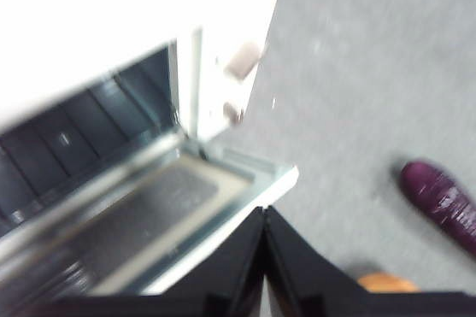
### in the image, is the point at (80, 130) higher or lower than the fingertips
higher

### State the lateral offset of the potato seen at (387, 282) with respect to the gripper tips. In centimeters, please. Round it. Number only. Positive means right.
11

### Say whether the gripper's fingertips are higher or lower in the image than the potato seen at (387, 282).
higher

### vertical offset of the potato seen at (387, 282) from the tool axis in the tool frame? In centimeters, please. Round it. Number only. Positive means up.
-16

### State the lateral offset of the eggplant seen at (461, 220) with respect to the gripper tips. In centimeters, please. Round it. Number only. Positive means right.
20

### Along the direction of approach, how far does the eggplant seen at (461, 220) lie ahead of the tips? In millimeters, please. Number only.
235

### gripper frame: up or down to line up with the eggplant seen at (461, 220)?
down

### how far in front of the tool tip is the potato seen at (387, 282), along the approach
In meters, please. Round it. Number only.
0.17

